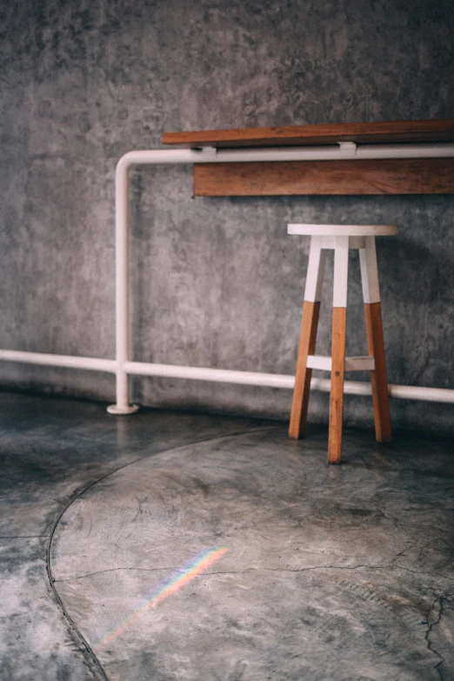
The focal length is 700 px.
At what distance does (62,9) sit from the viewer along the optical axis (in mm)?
3457

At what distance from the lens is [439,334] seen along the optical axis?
2947mm

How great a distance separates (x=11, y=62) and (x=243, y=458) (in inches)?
94.6

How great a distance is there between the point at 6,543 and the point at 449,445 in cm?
178

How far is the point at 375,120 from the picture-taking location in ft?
9.62

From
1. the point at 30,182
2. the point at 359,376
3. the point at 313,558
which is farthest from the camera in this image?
the point at 30,182

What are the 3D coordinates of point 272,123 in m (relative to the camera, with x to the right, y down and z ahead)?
(0.20, -0.97, 3.12)

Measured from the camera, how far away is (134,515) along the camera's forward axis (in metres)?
2.10

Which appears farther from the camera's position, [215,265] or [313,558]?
[215,265]

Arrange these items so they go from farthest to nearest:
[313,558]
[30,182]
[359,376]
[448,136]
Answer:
[30,182] → [359,376] → [448,136] → [313,558]

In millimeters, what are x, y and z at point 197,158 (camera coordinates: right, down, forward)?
(-127, -790, 3047)

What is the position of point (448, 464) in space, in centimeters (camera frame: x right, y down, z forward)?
(82, 46, 259)

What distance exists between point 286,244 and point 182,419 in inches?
36.7

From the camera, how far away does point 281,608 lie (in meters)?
1.56

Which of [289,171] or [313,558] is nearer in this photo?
[313,558]

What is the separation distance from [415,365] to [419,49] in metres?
1.30

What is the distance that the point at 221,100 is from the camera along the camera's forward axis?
3.19 metres

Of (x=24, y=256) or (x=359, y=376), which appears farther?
(x=24, y=256)

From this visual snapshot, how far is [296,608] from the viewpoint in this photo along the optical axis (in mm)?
1564

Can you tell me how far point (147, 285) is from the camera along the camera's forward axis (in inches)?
135

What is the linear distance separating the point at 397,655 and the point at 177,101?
263 cm

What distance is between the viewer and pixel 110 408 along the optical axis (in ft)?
11.1

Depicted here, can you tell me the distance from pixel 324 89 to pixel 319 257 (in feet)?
2.63
